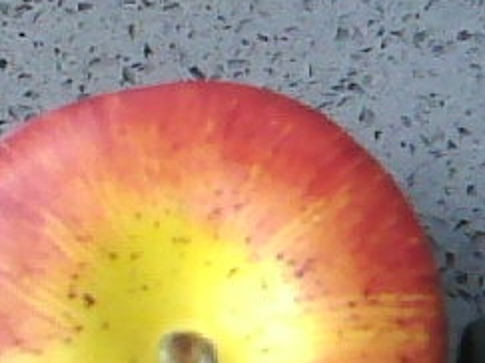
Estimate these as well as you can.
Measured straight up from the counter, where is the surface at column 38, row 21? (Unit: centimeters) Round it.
Approximately 0 cm

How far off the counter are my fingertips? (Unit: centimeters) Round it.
Approximately 5 cm

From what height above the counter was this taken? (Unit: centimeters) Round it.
Approximately 17 cm

